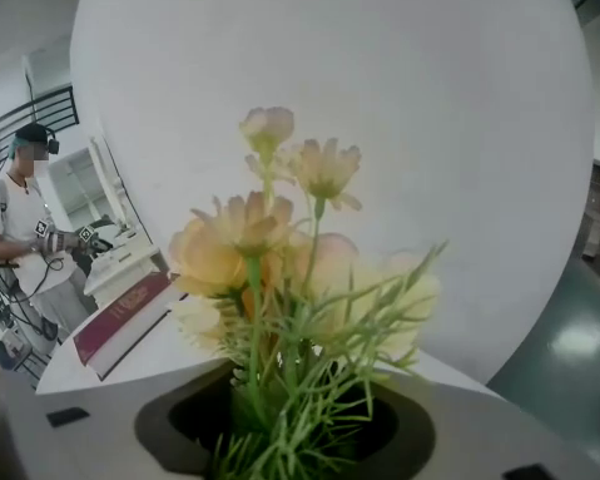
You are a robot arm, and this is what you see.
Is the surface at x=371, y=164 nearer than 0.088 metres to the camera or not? no
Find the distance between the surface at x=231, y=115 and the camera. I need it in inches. It's 9.2 inches away.
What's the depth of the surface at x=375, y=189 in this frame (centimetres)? 18.3 centimetres.
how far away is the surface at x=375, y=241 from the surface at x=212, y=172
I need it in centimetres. 28.6 centimetres
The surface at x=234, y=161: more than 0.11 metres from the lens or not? yes
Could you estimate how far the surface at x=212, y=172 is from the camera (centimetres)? It's 31.1 centimetres away.
